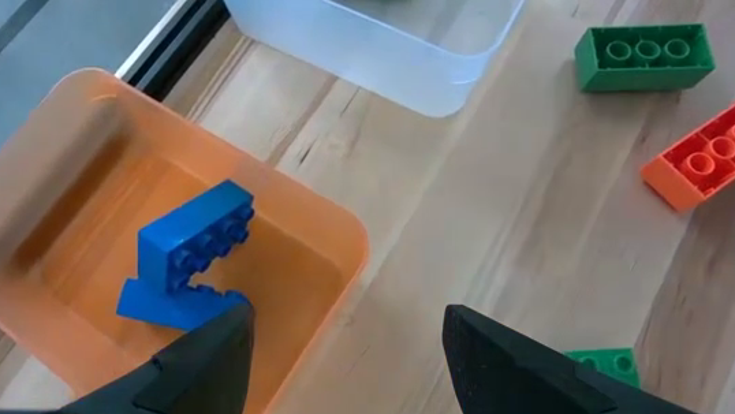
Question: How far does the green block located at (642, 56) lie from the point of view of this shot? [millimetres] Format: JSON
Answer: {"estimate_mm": 253}

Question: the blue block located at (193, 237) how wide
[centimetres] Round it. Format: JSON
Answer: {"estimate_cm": 3}

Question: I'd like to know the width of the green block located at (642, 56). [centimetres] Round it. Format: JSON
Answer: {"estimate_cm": 4}

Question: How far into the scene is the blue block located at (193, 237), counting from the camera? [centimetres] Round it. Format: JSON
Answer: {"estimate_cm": 21}

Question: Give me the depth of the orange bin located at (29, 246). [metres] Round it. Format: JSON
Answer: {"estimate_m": 0.26}

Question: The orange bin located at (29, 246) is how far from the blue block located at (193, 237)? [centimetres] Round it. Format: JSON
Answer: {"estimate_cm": 13}

